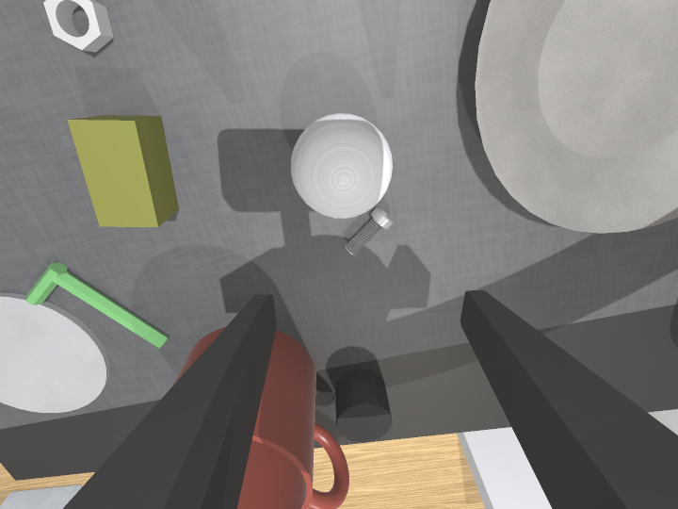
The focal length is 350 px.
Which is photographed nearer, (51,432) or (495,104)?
(495,104)

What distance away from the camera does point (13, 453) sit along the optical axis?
26.9 centimetres

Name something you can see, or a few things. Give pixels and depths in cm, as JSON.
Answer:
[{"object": "plate", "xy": [583, 109], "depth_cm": 17.0}, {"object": "block", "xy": [126, 169], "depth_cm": 15.3}, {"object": "ball", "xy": [341, 165], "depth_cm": 13.7}, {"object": "bolt", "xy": [369, 230], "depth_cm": 18.8}, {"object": "coaster", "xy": [48, 357], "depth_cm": 22.5}, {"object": "cap", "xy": [362, 406], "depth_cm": 21.8}]

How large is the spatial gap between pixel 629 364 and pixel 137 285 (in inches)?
13.32

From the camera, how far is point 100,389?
238mm

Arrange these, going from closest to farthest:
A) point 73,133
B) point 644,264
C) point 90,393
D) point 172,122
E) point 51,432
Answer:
point 73,133, point 172,122, point 644,264, point 90,393, point 51,432

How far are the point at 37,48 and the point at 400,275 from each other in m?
0.209

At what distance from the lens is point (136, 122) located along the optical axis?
14.6 cm

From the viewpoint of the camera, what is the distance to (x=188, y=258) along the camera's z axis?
202 mm

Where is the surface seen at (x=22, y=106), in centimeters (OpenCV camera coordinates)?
(-15.0, -7.0, 16.5)

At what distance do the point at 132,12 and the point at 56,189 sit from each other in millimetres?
97

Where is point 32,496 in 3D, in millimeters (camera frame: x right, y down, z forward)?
(-1310, 1032, 1486)

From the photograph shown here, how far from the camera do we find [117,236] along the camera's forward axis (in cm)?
19.4

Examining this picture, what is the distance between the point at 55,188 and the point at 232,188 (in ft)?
0.301

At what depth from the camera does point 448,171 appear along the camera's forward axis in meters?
0.185

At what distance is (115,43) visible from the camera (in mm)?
155

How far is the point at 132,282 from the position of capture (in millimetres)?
207

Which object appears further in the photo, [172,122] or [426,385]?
[426,385]
